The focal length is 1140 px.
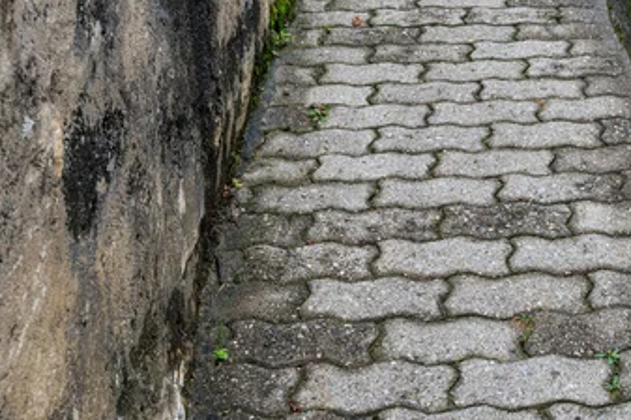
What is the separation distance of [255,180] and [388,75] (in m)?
0.95

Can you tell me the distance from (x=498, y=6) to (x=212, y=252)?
7.50ft

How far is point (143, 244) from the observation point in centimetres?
266

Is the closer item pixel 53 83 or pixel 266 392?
pixel 53 83

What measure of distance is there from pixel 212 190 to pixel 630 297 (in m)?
1.31

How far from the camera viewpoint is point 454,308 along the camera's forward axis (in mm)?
3305

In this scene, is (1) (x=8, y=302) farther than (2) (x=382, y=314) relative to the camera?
No

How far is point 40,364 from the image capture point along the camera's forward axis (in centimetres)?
197

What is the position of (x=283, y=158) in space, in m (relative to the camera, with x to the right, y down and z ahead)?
(-0.11, -0.18, 4.11)

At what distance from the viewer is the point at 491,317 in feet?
10.7

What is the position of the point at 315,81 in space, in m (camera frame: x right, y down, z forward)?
(0.00, -0.52, 4.63)

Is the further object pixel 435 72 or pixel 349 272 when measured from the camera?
pixel 435 72

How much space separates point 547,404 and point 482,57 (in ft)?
7.07

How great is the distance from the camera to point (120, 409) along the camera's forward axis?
2.42 meters

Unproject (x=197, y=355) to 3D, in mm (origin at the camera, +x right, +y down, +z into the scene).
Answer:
(-323, 399, 3191)

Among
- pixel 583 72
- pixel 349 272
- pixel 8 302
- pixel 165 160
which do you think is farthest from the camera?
pixel 583 72

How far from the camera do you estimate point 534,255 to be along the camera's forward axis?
3.50 meters

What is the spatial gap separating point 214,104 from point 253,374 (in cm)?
91

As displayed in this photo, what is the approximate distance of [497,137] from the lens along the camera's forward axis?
4165mm

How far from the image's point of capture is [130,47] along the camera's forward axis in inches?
99.9

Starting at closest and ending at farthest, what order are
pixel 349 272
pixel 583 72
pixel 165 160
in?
pixel 165 160
pixel 349 272
pixel 583 72

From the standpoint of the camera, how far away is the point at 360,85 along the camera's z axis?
4585mm

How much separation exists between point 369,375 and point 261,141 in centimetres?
138
